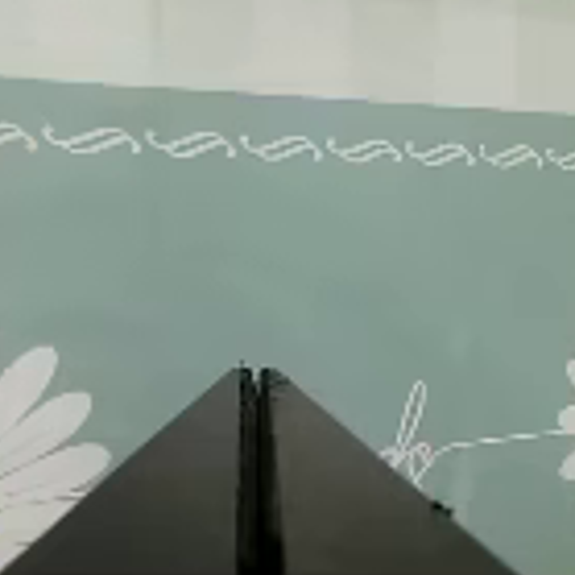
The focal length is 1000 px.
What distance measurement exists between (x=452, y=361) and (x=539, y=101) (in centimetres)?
11.5

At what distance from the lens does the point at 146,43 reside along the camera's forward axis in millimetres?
332

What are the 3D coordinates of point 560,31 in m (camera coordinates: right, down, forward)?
(0.114, -0.108, 0.415)

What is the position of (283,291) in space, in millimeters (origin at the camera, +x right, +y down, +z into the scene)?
(-2, 1, 360)

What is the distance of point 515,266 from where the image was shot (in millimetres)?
409

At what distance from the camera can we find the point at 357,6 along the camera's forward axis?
0.369m

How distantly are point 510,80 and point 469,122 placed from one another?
2.7 cm

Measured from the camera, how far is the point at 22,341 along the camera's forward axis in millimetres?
316

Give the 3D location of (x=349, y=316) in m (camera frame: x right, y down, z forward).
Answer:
(0.023, 0.011, 0.373)

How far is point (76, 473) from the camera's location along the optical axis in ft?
1.064

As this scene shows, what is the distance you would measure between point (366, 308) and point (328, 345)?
2.1 centimetres

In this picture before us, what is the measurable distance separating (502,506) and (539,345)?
0.222ft

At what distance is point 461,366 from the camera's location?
0.397m

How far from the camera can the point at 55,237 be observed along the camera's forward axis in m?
0.321

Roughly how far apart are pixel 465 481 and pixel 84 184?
192mm

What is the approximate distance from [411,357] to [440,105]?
10.0cm

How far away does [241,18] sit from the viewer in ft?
1.141

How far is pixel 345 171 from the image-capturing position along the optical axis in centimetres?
37.1
